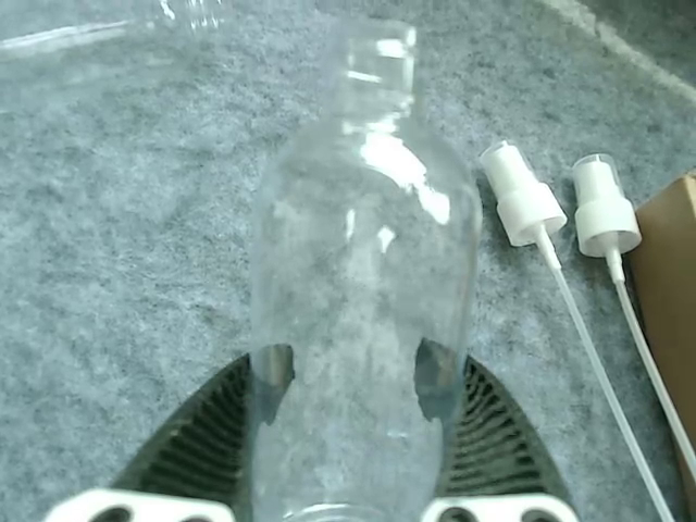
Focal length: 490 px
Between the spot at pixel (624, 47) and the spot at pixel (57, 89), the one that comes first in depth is the spot at pixel (57, 89).
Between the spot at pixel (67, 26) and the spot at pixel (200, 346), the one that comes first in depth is the spot at pixel (200, 346).
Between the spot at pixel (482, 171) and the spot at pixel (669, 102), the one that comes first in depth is the spot at pixel (482, 171).
